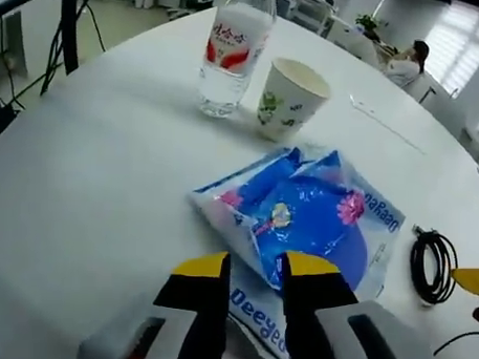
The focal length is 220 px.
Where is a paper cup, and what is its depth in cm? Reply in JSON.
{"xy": [294, 93], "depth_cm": 20.8}
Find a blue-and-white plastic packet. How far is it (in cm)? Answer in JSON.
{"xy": [301, 199], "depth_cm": 17.9}
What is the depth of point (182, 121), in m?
0.232
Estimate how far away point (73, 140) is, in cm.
16.3
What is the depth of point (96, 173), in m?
0.156
